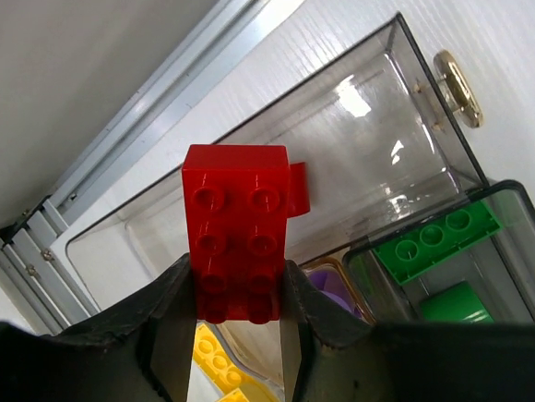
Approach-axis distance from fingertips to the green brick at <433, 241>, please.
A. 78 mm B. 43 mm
B.
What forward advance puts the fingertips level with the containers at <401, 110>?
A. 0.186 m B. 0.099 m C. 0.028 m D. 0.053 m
B.
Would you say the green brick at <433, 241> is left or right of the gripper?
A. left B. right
B.
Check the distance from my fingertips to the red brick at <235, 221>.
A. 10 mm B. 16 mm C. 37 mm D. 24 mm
C.
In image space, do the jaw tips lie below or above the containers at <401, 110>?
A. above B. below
B.
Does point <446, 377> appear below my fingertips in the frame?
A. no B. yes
B.
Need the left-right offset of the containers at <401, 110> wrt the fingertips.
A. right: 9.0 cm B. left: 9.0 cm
A.
